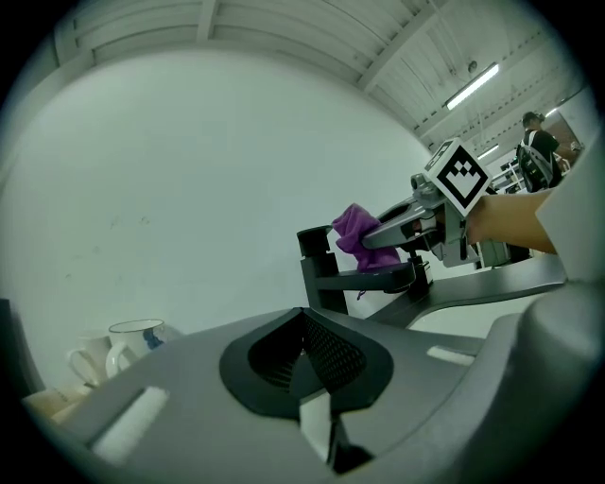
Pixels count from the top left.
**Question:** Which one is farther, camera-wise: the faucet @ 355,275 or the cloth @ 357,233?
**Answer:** the cloth

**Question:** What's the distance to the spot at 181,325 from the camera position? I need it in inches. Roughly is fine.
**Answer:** about 6 inches

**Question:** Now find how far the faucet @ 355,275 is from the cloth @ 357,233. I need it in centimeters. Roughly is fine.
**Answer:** about 9 centimeters

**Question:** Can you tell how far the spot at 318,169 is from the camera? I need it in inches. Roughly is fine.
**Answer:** about 14 inches

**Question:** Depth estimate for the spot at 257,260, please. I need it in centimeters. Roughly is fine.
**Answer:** about 23 centimeters

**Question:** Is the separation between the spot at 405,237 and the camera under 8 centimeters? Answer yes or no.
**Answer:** no

